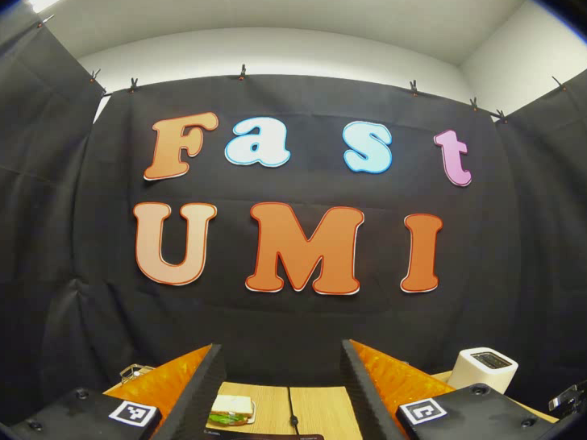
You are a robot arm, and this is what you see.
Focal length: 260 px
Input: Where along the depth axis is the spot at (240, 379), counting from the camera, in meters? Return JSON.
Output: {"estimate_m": 0.652}
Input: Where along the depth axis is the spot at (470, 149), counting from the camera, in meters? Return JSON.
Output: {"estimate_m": 0.828}
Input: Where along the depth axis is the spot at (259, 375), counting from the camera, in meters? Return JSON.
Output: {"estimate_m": 0.655}
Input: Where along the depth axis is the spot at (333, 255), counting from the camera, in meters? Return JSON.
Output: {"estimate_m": 0.706}
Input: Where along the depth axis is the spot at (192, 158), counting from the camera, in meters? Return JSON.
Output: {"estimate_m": 0.812}
